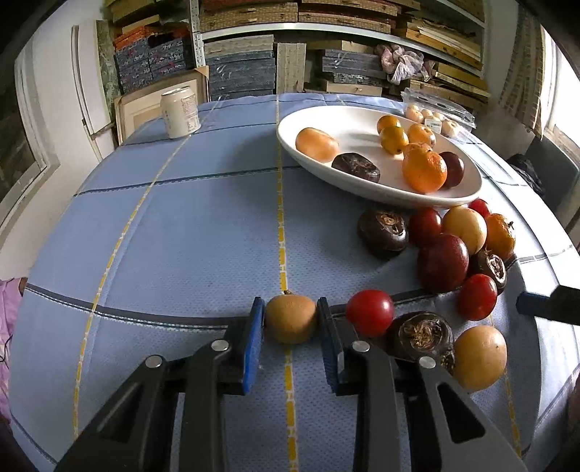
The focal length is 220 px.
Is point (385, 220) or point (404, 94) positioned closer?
point (385, 220)

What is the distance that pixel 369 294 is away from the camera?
0.114 meters

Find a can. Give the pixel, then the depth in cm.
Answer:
(180, 113), 29.1 cm

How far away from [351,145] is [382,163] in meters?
0.056

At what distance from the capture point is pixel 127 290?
0.138 meters

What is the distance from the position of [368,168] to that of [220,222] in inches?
5.32

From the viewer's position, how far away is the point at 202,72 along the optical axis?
0.868 m

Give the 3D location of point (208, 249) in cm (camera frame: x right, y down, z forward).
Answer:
(-6.3, 0.2, 16.4)

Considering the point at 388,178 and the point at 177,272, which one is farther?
the point at 388,178

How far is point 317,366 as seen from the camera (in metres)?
0.110

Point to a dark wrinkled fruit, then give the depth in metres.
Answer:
(422, 336), 0.097 metres

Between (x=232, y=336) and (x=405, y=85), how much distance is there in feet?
4.830

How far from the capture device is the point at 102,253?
159 millimetres

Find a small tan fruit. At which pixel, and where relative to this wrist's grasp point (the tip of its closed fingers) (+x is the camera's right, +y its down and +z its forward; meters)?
(290, 318), offset (0.000, 0.001, -0.023)

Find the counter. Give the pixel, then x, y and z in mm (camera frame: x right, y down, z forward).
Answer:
(189, 232), at (-87, -12, 175)

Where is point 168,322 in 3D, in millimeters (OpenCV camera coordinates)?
(-81, 49, 124)

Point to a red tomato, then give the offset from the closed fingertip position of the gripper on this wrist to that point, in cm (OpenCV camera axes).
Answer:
[370,312], offset (4.1, -0.1, -2.3)

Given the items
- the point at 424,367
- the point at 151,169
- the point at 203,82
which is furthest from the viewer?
the point at 203,82

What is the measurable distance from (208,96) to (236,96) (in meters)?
0.171

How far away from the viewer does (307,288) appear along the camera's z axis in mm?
142

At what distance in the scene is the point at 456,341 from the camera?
97 millimetres

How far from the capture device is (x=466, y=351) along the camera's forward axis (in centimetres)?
8.7
